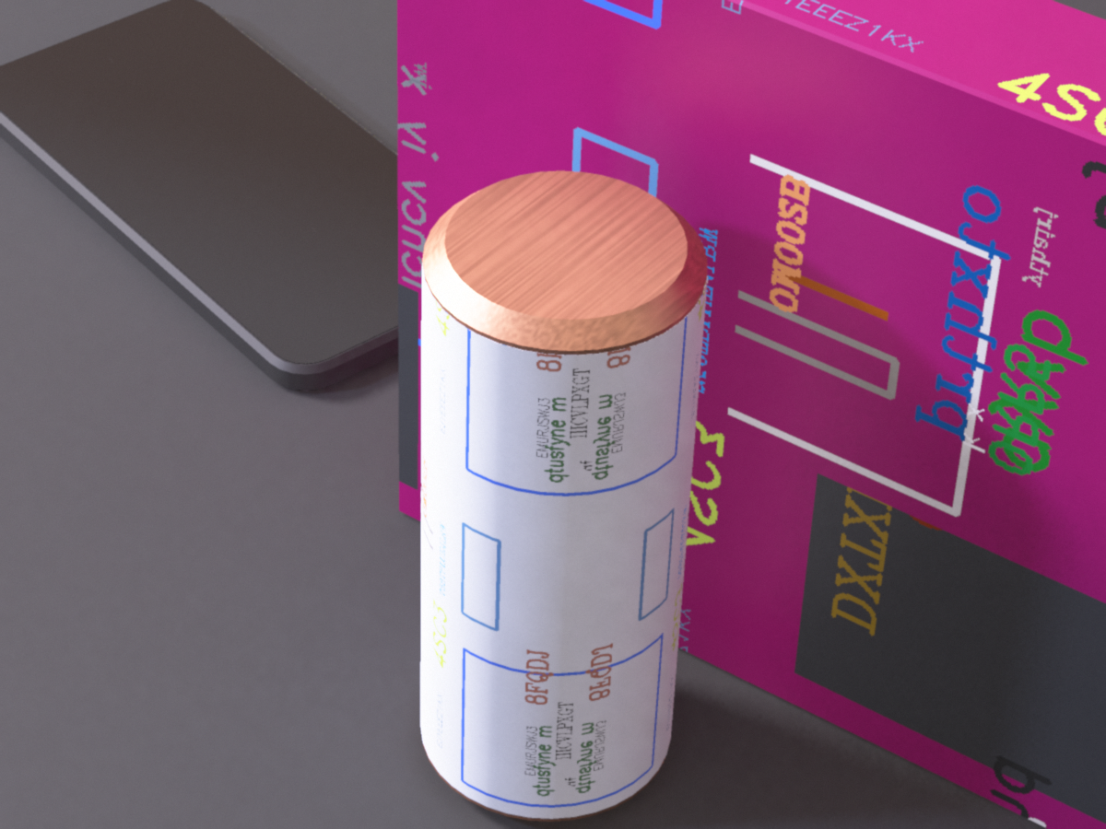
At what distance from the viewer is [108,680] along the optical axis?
664mm

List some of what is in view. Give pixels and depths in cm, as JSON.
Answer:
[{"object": "phone", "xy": [222, 183], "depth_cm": 78.7}]

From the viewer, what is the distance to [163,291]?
76.6cm

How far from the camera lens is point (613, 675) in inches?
23.93

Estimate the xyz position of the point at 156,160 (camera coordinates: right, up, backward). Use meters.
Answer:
(-0.103, 0.066, -0.794)

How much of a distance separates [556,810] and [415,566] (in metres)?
0.086

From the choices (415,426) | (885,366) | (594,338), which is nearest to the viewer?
(594,338)

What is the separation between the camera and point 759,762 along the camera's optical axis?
65.1 centimetres

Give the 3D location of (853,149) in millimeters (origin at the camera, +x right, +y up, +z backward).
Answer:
(56, 49, -568)

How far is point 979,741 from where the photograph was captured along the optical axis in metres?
0.636

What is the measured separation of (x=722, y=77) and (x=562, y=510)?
8.7cm

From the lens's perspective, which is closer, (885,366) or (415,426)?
(885,366)

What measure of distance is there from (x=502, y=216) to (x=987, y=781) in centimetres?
16.7

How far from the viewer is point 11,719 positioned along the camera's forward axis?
0.654 m

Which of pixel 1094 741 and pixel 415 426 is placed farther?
pixel 415 426

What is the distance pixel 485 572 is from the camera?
23.24 inches

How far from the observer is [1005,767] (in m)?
0.636

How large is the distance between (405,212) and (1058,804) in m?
0.184
